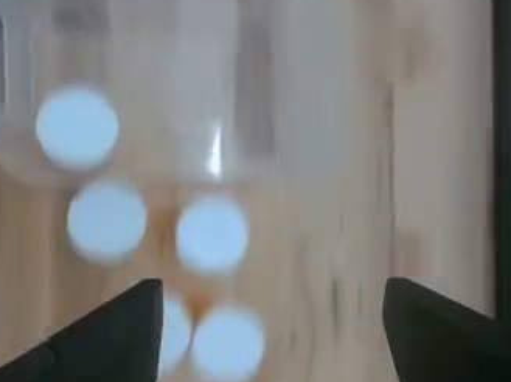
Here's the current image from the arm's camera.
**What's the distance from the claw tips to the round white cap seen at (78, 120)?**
209 mm

